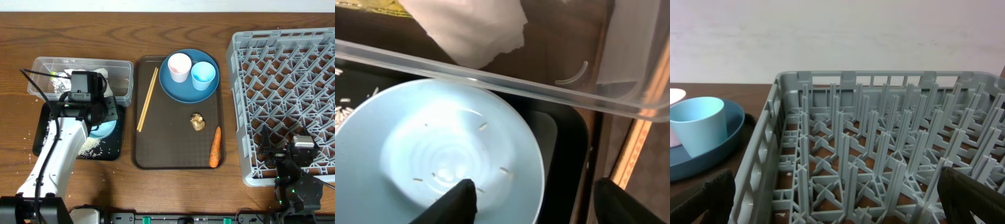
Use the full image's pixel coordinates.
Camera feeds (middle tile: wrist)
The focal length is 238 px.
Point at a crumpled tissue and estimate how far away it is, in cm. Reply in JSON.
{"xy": [468, 19], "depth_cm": 15.5}
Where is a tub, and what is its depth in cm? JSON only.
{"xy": [650, 91], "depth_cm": 11.5}
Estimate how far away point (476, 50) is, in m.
0.167
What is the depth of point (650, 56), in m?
0.126
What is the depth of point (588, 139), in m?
0.190
